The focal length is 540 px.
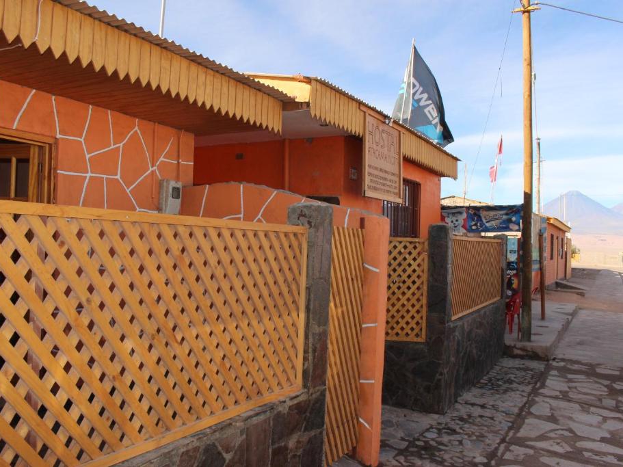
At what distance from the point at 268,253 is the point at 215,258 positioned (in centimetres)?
51

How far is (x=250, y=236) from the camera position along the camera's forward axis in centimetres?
328

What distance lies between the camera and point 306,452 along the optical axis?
3.81m

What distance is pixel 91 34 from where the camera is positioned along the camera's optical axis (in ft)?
12.9

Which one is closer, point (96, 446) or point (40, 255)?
point (96, 446)

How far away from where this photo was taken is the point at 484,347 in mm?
8186

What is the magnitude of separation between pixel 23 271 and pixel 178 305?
0.87 metres

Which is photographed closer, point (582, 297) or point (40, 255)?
point (40, 255)

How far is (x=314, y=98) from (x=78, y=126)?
258cm

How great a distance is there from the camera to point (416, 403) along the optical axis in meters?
6.36

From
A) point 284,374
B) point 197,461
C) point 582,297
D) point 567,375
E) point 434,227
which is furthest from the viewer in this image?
point 582,297

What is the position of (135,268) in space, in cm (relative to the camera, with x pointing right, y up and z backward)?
(-84, -17, -256)

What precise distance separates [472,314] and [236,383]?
5216 millimetres

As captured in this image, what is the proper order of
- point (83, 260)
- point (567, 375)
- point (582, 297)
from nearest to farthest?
1. point (83, 260)
2. point (567, 375)
3. point (582, 297)

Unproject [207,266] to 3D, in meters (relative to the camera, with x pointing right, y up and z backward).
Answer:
(-0.58, -0.18, -2.99)

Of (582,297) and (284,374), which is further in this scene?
(582,297)

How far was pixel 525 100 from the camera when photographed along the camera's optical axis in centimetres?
1016

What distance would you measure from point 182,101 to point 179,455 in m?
3.49

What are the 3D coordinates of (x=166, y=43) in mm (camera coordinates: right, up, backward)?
(-1209, 1585, -4466)

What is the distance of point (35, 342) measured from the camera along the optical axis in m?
2.13

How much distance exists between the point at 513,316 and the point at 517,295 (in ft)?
3.35

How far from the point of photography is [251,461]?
127 inches

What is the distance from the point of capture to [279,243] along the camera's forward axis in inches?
141
